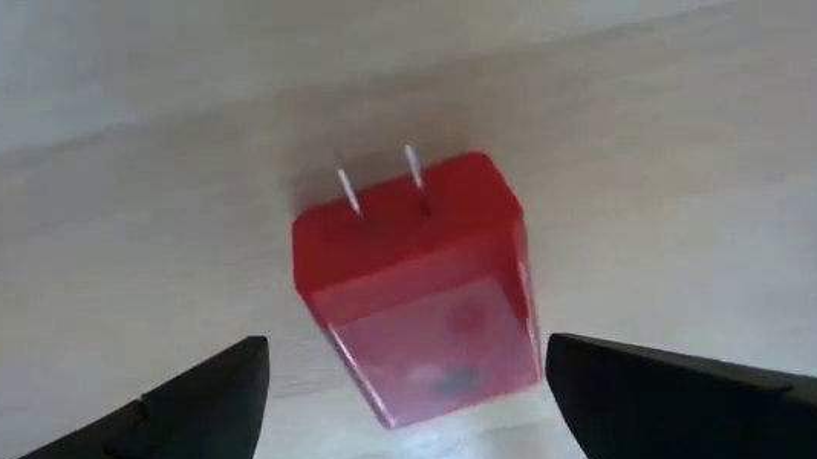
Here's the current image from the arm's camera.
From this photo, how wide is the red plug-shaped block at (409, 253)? 4.4 centimetres
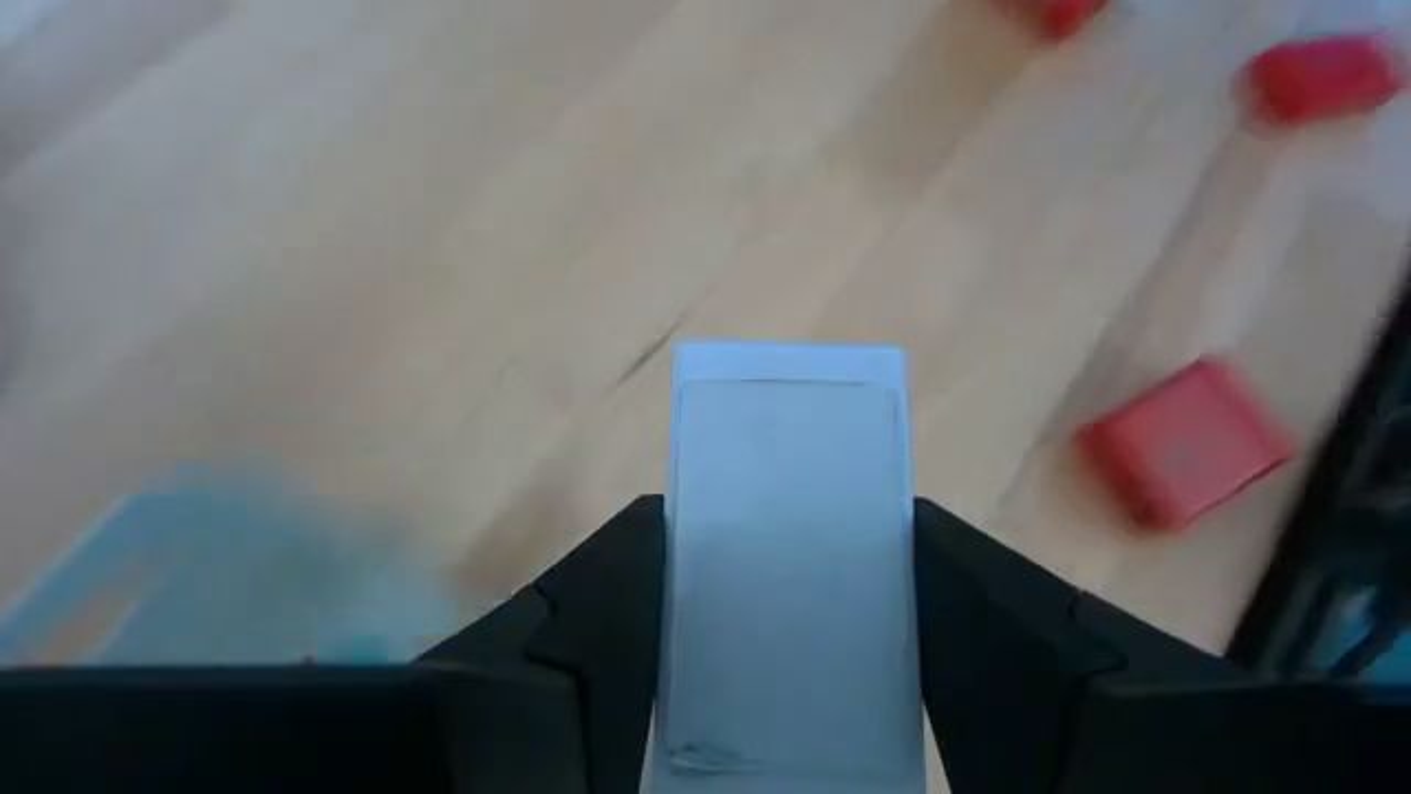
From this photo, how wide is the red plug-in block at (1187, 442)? 6.0 centimetres
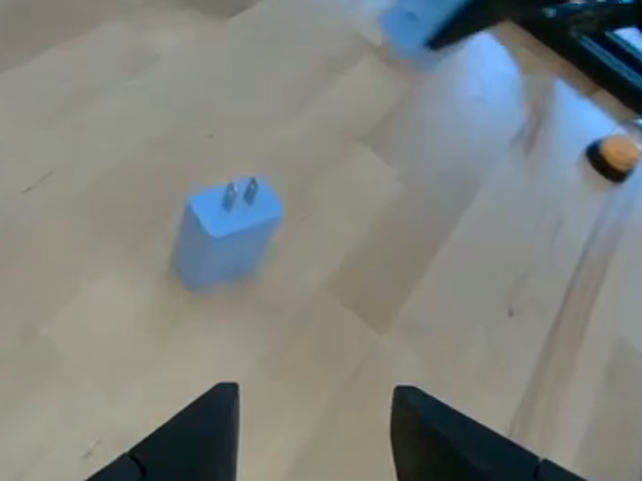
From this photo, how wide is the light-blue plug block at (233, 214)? 5.9 centimetres
